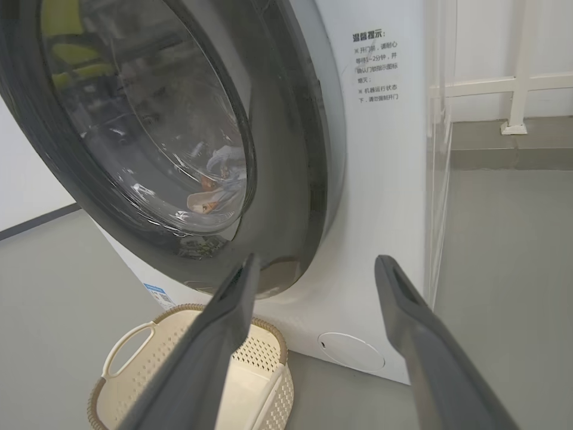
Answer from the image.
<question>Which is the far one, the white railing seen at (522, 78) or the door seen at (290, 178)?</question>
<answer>the white railing</answer>
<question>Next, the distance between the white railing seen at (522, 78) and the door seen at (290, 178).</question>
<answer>0.824m</answer>
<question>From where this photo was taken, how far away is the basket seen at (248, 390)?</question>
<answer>0.500m</answer>
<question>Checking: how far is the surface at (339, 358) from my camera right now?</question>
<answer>0.430m</answer>
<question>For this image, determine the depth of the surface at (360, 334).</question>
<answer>0.369m</answer>
